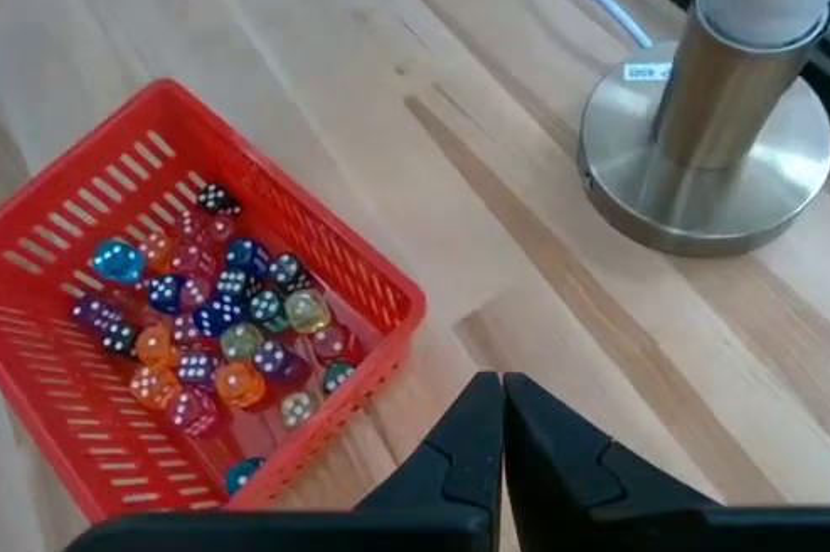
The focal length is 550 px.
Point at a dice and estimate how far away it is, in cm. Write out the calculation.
Pixel: (307, 312)
Opposite edges: (287, 320), (325, 301)
Size in the image = sqrt((325 - 287)^2 + (320 - 301)^2) = 42 px
Physical size: about 1.7 cm
Depth = focal length * physical size / size in the image = 550 * 1.7 / 42 = 22.3 cm
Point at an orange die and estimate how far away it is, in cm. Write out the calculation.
Pixel: (239, 382)
Opposite edges: (216, 385), (265, 385)
Size in the image = 265 - 216 = 49 px
Physical size: about 1.8 cm
Depth = focal length * physical size / size in the image = 550 * 1.8 / 49 = 20.2 cm
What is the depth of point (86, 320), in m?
0.227
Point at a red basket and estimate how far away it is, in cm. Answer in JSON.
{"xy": [9, 278], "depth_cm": 21.1}
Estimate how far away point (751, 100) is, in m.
0.180
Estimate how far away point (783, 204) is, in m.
0.209
